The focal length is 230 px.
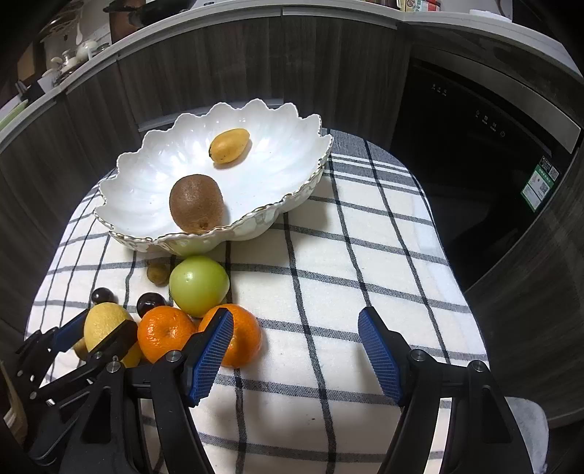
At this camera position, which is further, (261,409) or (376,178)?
(376,178)

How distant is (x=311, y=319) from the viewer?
0.17m

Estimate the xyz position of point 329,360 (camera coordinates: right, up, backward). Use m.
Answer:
(0.026, -0.083, -0.154)

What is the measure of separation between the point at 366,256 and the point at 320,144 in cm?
12.7

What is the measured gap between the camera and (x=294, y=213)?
0.24 m

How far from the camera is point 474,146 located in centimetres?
32.0

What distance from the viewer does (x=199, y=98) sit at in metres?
0.59

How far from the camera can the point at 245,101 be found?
0.63 meters

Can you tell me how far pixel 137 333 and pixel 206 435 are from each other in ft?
0.30

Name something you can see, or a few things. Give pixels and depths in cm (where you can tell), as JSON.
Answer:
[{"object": "black appliance door", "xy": [474, 164]}, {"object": "tangerine", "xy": [240, 339], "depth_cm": 13.5}]

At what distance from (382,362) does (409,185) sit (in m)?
0.27

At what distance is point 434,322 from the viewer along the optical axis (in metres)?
0.17

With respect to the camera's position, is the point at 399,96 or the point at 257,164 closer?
the point at 257,164

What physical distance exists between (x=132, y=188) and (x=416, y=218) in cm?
36.6

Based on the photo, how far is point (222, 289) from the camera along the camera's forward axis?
16.1cm

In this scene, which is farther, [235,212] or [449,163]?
[449,163]

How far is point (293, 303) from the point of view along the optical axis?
0.18m

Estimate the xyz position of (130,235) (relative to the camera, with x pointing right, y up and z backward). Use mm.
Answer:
(-169, 16, -185)
